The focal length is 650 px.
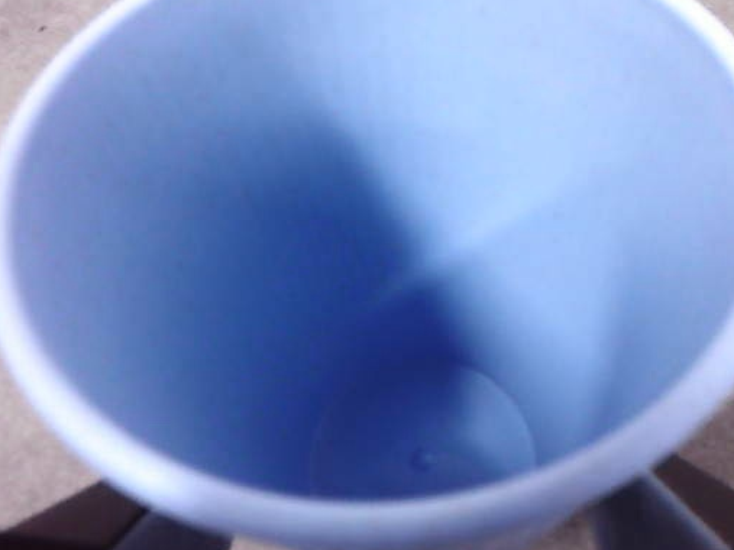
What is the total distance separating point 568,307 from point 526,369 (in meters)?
0.028

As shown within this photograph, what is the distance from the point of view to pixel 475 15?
0.090 meters

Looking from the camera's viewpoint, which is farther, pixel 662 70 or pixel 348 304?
pixel 348 304

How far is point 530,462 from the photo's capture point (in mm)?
144

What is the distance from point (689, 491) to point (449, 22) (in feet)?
0.247

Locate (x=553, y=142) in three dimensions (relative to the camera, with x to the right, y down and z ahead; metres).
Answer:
(0.028, -0.020, 0.098)

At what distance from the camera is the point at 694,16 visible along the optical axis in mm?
71

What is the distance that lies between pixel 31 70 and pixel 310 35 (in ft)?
0.700

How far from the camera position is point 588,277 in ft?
0.340

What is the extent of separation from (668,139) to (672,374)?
1.13 inches

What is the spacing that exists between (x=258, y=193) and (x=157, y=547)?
2.17 inches

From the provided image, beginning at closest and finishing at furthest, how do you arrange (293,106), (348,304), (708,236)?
1. (708,236)
2. (293,106)
3. (348,304)

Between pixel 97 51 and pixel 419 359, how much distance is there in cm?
10.2

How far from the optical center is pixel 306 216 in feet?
0.368

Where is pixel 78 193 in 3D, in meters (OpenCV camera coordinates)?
(-0.031, -0.009, 0.073)

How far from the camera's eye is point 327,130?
0.337 feet

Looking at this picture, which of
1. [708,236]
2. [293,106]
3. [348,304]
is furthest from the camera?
[348,304]

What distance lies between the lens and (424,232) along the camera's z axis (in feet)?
0.406

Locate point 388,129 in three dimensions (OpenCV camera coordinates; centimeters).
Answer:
(0.4, -2.4, 10.6)

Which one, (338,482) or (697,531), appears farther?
(338,482)

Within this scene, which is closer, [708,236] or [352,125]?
[708,236]

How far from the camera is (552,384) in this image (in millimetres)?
129

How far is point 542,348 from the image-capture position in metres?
0.129
